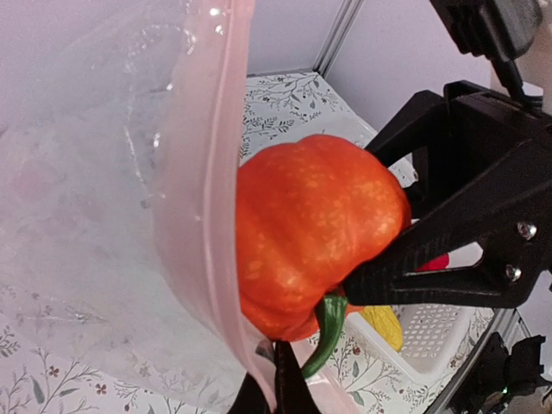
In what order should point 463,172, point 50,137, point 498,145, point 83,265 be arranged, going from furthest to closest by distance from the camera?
point 50,137
point 83,265
point 463,172
point 498,145

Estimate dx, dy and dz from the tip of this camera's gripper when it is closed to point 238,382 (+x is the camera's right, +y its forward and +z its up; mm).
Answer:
(-41, 205, -157)

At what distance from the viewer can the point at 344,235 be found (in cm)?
7.6

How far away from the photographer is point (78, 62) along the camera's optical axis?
0.348 metres

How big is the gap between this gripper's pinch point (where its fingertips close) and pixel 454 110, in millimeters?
126

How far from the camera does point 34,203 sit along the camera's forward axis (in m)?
0.282

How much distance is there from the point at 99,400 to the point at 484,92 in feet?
1.383

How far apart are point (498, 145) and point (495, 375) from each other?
49.0cm

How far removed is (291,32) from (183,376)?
0.661 metres

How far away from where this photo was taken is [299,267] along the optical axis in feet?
0.245

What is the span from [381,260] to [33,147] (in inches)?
16.84

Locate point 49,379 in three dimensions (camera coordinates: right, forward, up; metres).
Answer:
(-0.258, 0.228, -0.202)

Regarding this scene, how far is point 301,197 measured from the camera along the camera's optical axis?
7.8 cm

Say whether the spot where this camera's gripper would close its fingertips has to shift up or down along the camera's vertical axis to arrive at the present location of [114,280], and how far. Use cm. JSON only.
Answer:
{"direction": "down", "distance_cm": 3.5}

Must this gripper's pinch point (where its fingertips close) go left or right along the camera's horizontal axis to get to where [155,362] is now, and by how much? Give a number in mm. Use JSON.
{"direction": "left", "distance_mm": 134}

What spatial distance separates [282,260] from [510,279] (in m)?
0.085

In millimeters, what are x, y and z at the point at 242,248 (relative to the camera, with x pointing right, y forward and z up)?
(-8, 78, -12)

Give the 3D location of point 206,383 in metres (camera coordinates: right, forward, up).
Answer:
(-0.076, 0.288, -0.206)

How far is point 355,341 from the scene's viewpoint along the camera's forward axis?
363mm

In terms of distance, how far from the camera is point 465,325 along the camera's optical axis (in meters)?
0.302

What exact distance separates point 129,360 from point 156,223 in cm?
16.5

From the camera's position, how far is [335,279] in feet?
0.265

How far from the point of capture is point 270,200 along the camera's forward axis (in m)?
0.080

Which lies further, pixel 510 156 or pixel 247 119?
pixel 247 119

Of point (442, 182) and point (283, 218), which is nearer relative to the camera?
point (283, 218)

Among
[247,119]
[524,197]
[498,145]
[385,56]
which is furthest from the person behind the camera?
[385,56]

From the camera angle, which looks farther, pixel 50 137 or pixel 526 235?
pixel 50 137
